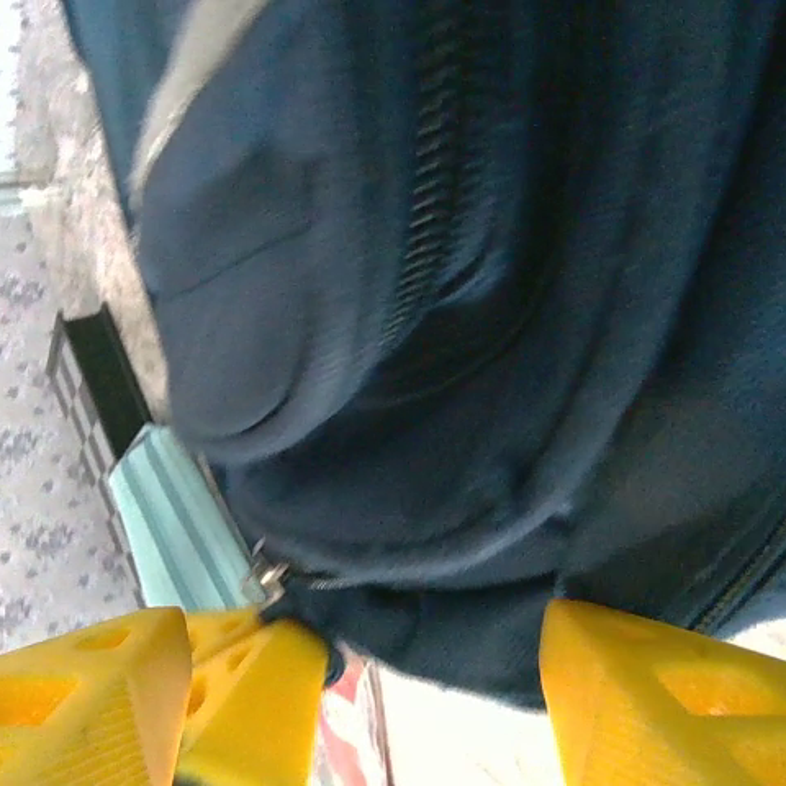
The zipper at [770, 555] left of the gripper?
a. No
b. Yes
a
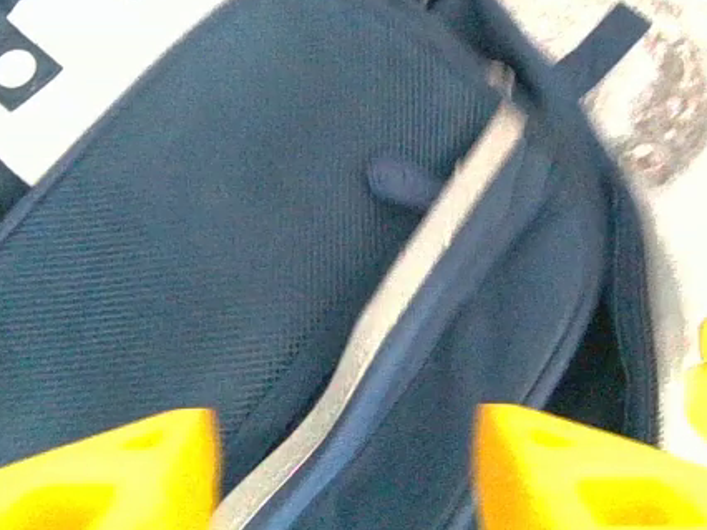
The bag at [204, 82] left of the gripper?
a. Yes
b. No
a
